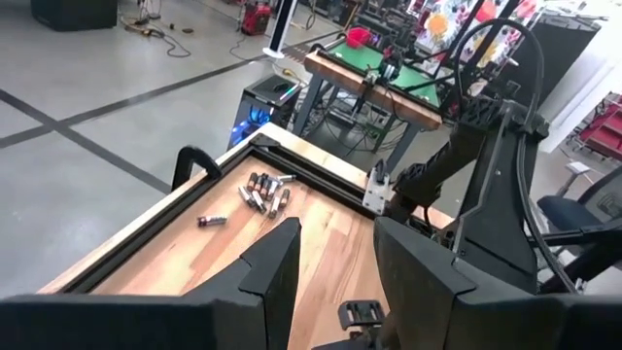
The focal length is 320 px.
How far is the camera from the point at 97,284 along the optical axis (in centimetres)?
39.3

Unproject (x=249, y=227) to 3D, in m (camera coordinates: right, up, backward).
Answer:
(-0.113, -0.090, -0.562)

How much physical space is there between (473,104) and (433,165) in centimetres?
18.2

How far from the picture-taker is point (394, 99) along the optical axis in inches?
62.02

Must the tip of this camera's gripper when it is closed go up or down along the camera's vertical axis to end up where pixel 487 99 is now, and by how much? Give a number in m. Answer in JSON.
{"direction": "up", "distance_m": 0.114}

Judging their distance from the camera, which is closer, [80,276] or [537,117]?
[537,117]

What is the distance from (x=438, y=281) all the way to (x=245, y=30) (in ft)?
16.483

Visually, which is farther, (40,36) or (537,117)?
(40,36)

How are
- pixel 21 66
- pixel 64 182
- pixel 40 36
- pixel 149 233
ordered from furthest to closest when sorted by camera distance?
pixel 40 36, pixel 21 66, pixel 64 182, pixel 149 233

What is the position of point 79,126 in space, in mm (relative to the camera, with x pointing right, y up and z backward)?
(-1380, 299, -1840)

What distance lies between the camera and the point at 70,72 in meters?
2.236

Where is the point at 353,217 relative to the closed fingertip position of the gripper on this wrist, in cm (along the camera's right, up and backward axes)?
(7.9, -6.8, -58.6)

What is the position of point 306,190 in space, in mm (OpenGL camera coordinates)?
(-14, -28, -710)

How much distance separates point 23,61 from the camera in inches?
83.77

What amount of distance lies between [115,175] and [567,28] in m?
4.634

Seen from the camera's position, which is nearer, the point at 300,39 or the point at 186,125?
the point at 186,125

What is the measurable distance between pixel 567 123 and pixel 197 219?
537.7cm

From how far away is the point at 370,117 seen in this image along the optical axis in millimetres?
3044

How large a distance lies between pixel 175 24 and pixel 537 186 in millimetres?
4761

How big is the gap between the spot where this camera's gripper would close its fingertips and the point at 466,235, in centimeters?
16.4

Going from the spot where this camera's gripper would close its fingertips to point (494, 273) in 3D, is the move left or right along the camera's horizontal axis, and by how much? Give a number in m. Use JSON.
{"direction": "right", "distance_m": 0.117}

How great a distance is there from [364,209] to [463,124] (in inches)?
13.21

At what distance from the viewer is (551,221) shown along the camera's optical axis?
214.1cm

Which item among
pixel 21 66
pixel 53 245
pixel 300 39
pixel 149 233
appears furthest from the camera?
pixel 300 39

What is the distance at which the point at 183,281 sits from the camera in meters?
0.439

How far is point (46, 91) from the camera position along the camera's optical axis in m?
1.973

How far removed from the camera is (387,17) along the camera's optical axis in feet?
8.567
